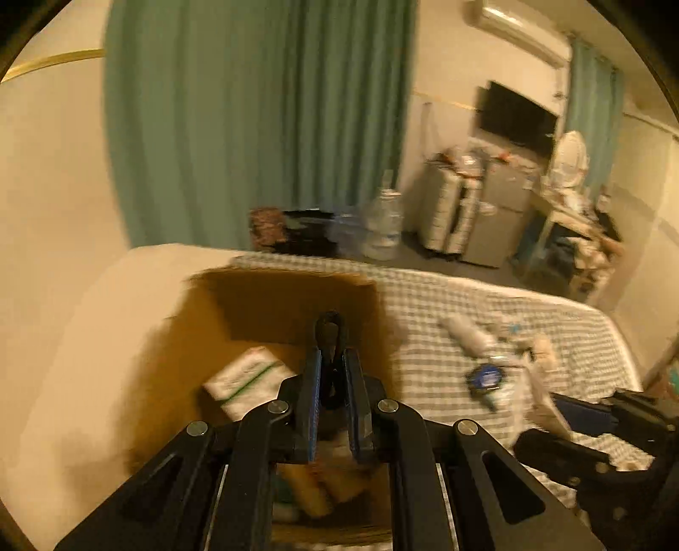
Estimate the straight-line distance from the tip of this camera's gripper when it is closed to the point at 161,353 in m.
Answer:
0.180

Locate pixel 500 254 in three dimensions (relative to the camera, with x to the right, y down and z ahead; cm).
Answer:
(125.2, -26.8, 159.9)

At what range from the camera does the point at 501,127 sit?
4.245 feet

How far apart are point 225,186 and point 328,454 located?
1.112 meters

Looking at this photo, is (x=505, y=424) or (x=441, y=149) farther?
(x=441, y=149)

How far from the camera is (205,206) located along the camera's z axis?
89.6 centimetres

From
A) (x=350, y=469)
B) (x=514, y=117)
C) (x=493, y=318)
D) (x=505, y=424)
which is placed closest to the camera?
(x=350, y=469)

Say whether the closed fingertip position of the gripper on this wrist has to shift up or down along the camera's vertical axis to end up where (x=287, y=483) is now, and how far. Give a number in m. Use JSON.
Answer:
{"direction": "down", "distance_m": 0.153}

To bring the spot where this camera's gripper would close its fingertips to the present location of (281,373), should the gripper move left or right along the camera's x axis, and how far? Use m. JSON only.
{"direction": "left", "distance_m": 0.047}

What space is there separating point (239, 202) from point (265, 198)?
0.541 m

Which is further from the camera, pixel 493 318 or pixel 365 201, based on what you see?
pixel 365 201

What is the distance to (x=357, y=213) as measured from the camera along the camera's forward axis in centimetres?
166.7

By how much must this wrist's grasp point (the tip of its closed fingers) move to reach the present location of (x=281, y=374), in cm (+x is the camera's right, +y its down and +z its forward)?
(-4.8, 5.0, 12.4)

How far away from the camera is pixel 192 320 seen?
274 mm

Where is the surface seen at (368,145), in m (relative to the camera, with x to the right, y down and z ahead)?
(0.292, -1.052, 1.668)

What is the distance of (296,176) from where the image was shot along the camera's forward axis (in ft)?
6.135

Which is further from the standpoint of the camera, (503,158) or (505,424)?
(503,158)

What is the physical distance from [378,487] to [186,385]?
226mm

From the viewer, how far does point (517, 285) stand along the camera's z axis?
1564 mm

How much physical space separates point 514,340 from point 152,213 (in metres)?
1.000

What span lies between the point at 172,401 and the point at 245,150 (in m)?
1.289

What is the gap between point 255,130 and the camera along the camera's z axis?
4.142 feet

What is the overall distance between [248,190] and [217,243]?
14.91 inches

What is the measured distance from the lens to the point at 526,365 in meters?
0.364

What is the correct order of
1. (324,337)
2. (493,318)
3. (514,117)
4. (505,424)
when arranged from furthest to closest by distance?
(514,117)
(493,318)
(505,424)
(324,337)

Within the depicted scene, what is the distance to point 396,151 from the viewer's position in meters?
1.649

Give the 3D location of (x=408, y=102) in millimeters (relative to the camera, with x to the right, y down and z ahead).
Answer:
(551, -1294, 1392)
